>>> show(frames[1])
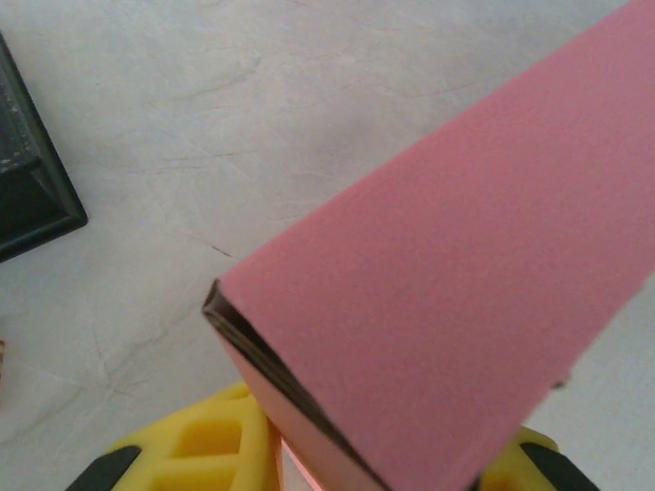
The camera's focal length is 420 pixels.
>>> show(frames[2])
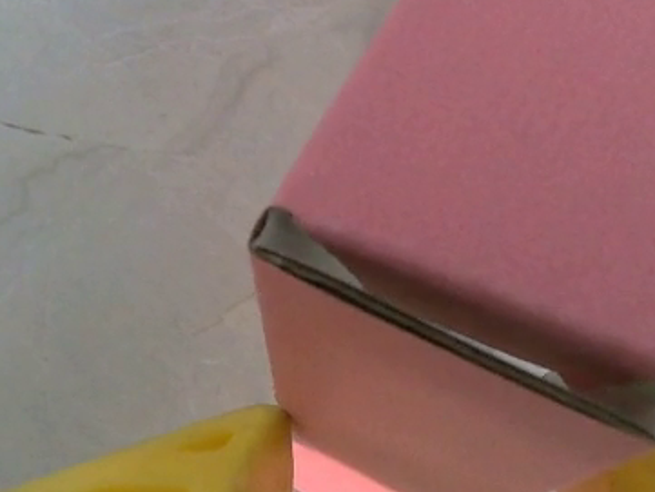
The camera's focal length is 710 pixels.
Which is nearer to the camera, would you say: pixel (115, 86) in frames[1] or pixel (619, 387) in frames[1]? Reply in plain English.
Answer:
The closer one is pixel (619, 387) in frames[1].
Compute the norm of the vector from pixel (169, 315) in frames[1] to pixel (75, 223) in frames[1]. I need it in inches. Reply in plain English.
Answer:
Roughly 2.6 inches in a straight line.
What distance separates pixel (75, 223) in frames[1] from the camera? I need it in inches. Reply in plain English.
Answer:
The depth is 7.3 inches.
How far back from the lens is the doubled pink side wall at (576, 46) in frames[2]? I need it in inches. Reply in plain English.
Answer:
It's 2.2 inches away.
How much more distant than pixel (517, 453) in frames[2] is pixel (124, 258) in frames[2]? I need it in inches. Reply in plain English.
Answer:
Depth difference is 4.6 inches.
